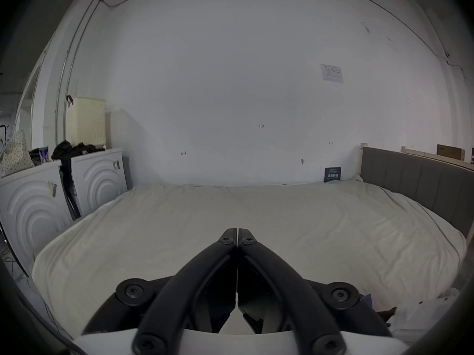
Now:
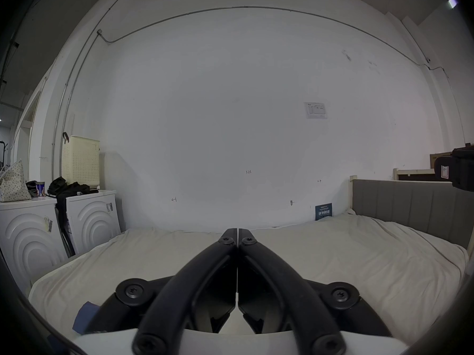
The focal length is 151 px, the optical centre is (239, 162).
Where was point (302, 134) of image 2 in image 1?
[317, 94]
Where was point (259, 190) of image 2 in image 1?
[272, 145]
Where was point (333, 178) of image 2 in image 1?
[344, 142]
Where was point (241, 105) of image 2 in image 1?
[257, 59]
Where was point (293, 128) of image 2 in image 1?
[309, 87]
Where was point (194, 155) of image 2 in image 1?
[207, 107]
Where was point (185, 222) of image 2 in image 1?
[195, 177]
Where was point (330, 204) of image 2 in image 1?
[339, 168]
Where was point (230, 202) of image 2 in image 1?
[242, 156]
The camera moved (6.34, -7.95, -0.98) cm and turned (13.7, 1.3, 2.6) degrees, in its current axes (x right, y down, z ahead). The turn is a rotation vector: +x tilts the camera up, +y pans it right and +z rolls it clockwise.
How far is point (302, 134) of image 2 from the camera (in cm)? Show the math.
Match in image 1: (317, 94)
Lens distortion: too large to triangulate
Depth by eye ≈ 109.9 cm
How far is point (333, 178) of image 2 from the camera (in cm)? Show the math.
Match in image 1: (344, 142)
Lens distortion: too large to triangulate
Depth by eye ≈ 109.2 cm
